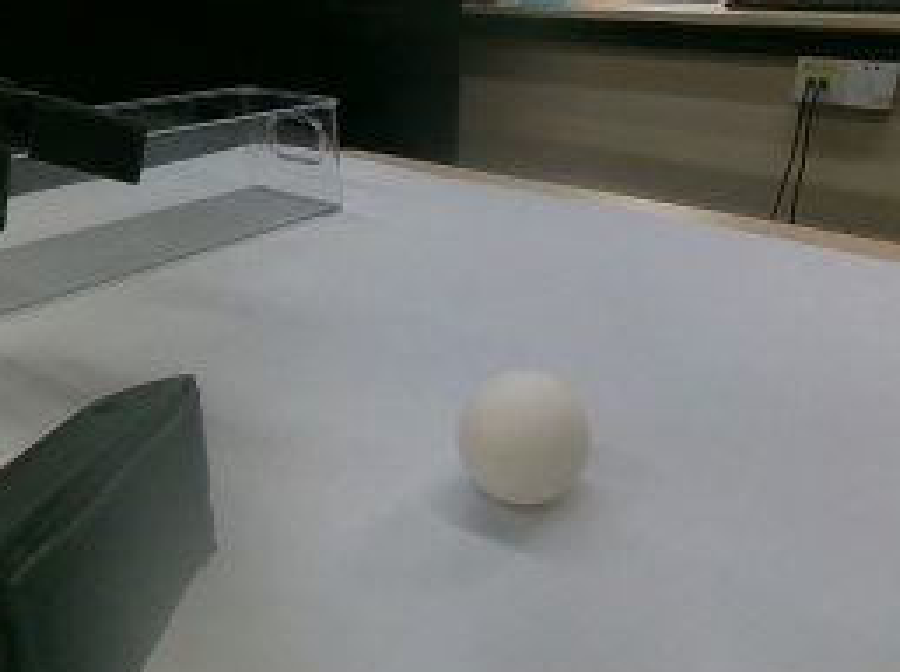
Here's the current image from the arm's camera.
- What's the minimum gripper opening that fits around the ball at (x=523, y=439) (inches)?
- 1.5 inches.
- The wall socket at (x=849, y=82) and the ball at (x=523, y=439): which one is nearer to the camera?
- The ball.
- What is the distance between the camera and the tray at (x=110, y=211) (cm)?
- 38.5 centimeters.
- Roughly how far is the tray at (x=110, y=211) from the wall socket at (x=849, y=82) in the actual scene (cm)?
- 136.5 centimeters.
